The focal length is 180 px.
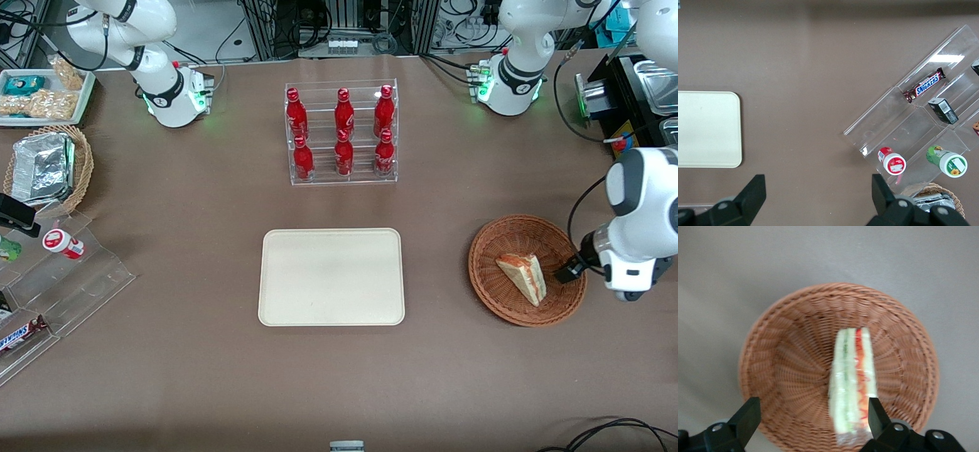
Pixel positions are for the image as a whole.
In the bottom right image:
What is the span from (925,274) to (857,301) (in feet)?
0.401

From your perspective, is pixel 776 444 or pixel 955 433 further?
pixel 955 433

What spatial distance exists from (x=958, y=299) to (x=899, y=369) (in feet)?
0.466

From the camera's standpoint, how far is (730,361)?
0.340 m

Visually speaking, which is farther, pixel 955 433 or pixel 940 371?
pixel 955 433

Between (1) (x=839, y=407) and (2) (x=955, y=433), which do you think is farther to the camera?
(2) (x=955, y=433)

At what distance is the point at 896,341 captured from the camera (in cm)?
28.5

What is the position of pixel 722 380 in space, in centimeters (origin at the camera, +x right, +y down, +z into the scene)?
(-20.3, 8.0, 35.0)

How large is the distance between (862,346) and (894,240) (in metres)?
0.167

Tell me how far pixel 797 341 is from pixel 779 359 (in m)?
0.046

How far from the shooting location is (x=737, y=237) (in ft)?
0.959

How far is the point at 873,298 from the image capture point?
0.241 m

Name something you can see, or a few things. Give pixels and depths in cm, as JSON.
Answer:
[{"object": "sandwich", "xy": [853, 381], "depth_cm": 22.6}]

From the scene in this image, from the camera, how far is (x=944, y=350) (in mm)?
304

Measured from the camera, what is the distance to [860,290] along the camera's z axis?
0.239 meters

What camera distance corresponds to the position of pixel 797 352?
1.017 feet

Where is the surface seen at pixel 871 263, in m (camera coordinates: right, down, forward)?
(0.067, -0.117, 0.285)

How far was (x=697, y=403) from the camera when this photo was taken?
0.365 meters
